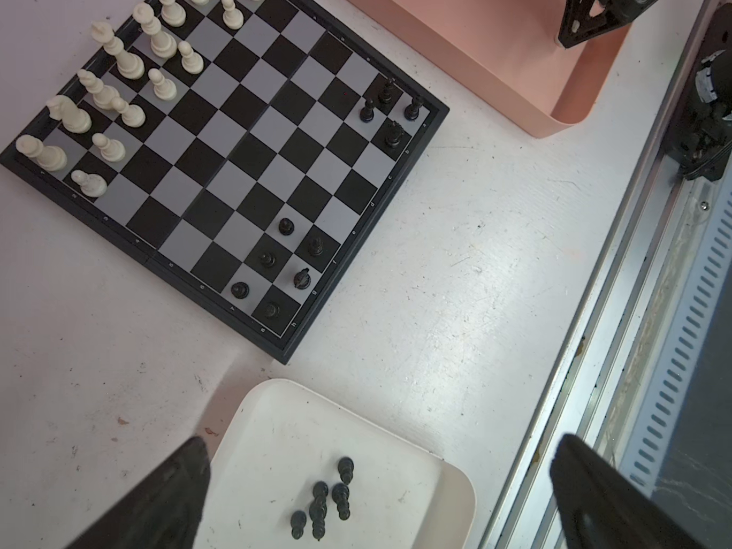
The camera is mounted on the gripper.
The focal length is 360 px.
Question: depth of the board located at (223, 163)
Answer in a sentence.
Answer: Looking through the camera, the board located at (223, 163) is about 11.2 inches away.

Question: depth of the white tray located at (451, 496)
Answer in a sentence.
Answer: Looking through the camera, the white tray located at (451, 496) is about 11.6 inches away.

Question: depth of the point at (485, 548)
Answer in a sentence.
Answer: Looking through the camera, the point at (485, 548) is about 12.2 inches away.

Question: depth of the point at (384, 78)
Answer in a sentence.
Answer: Looking through the camera, the point at (384, 78) is about 12.1 inches away.

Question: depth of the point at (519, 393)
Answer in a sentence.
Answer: Looking through the camera, the point at (519, 393) is about 12.8 inches away.

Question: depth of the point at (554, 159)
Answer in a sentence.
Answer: Looking through the camera, the point at (554, 159) is about 13.7 inches away.

